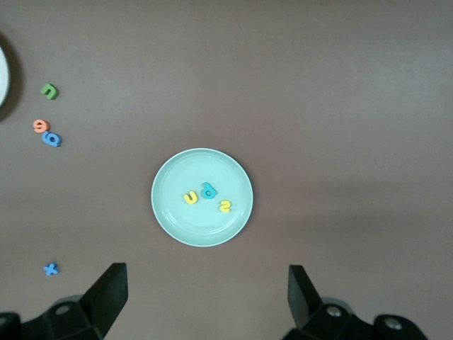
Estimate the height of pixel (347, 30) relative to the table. approx. 0.0 cm
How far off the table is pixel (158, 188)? approx. 1.9 cm
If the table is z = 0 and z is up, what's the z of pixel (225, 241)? approx. 2.4 cm
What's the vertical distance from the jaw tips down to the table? approx. 39.3 cm
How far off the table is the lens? approx. 54.6 cm
